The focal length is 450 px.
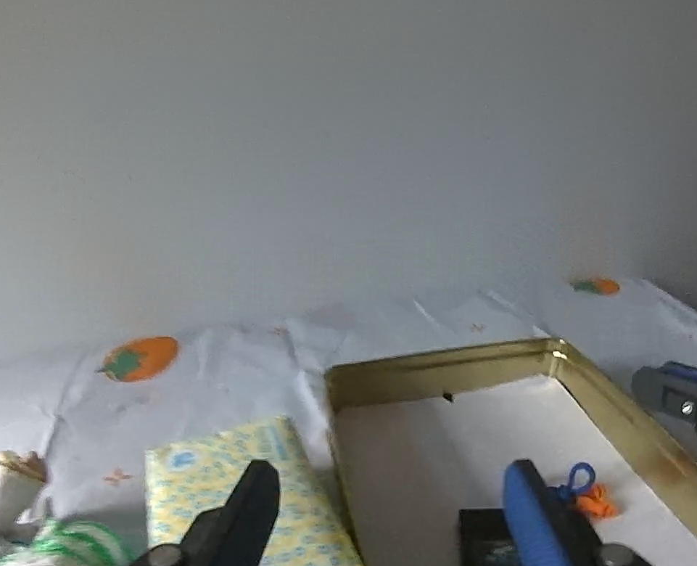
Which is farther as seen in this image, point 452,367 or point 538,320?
point 538,320

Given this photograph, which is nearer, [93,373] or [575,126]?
[93,373]

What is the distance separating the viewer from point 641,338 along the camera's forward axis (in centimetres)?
43.1

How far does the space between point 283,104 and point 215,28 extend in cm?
11.5

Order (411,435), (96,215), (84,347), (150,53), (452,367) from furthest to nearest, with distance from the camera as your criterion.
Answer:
(84,347) → (96,215) → (150,53) → (452,367) → (411,435)

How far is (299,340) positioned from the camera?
461mm

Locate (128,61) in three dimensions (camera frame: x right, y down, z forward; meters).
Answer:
(-0.230, -0.239, 0.382)

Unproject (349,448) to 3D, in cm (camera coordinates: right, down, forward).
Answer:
(-0.1, 11.2, 28.6)

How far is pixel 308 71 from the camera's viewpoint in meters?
0.430

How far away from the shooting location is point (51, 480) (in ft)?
0.873

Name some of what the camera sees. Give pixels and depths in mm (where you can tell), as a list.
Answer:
- tissue pack (307,530): 175 mm
- gold tin tray (678,440)

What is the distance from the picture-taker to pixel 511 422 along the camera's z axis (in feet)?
0.982

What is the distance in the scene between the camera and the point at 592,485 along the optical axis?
8.75 inches

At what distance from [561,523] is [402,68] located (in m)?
0.475

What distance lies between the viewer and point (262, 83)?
0.425 m

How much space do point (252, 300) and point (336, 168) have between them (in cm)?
17.6

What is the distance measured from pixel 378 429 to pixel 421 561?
0.114 m

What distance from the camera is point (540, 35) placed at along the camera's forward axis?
1.508 ft
